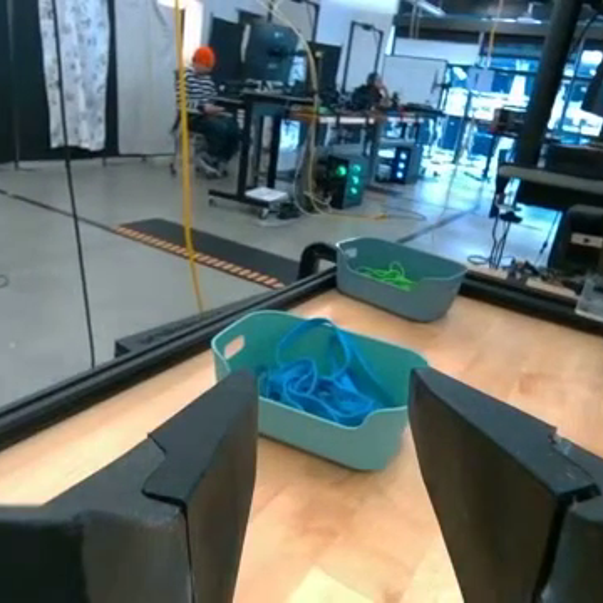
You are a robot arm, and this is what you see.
Query: The teal basket at 359,446: nearer than 12 centimetres to the end effector's fingertips?
Result: no
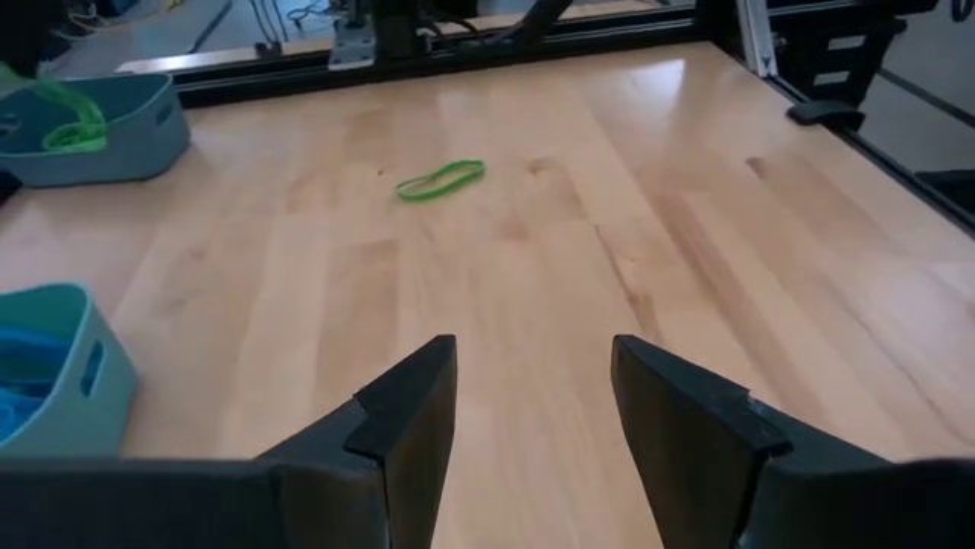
Query: The corner teal basket at 49,313: nearer than 60 centimetres to the end effector's fingertips?
Result: yes
